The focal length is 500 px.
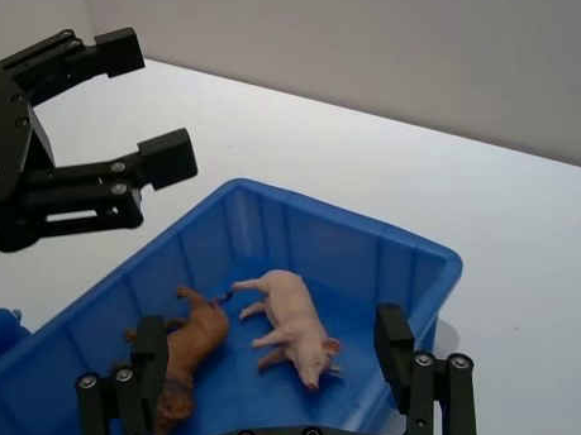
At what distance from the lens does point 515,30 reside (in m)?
0.450

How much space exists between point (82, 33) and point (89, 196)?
30.62 inches

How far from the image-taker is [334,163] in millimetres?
509

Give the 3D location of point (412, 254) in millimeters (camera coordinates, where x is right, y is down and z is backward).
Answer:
(74, 23, -312)

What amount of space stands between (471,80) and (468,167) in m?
0.089

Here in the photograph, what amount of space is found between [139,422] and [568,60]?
0.455 metres

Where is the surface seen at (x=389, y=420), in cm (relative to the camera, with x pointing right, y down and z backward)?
(5.7, 11.8, -29.8)

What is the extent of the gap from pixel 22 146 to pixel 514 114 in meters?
0.455

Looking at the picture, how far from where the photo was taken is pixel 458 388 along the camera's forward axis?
0.486 ft

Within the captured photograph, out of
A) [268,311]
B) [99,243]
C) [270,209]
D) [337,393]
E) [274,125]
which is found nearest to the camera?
[337,393]

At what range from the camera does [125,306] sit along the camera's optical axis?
0.311 m

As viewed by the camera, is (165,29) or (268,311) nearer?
(268,311)

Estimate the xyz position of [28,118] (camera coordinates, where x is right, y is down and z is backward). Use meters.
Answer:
(-0.099, -0.037, -0.179)

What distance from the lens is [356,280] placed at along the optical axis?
35.3 cm

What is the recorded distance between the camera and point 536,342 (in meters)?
0.334

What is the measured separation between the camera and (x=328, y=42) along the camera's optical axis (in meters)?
0.570

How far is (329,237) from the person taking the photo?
0.345 meters

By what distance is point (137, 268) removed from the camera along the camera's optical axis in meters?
0.310

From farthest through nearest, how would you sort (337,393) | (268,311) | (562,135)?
(562,135), (268,311), (337,393)

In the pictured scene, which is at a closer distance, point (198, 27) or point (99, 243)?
point (99, 243)

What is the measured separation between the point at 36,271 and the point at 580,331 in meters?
0.414

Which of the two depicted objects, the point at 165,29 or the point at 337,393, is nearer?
the point at 337,393

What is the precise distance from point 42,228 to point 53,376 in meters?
0.149
